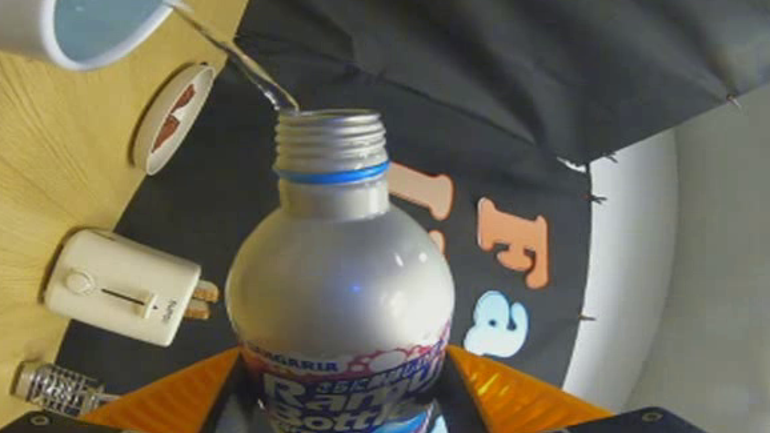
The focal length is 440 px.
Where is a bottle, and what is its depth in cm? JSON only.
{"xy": [337, 275], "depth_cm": 10.3}
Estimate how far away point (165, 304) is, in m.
0.483
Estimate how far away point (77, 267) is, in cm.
45.3
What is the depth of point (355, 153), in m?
0.103
